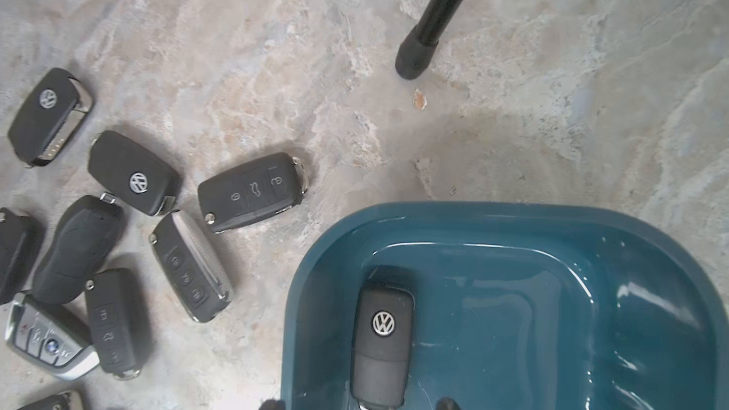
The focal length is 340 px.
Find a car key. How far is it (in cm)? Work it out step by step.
Pixel: (383, 345)
Edge pixels: (353, 345), (411, 353)
Apparent size = sqrt((411 - 353)^2 + (353 - 345)^2) = 59 px
True size ≈ 3.3 cm
Depth = focal length * true size / apparent size = 340 * 3.3 / 59 = 19.0 cm
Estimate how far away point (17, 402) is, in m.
0.264
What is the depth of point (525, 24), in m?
0.195
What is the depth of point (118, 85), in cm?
24.7
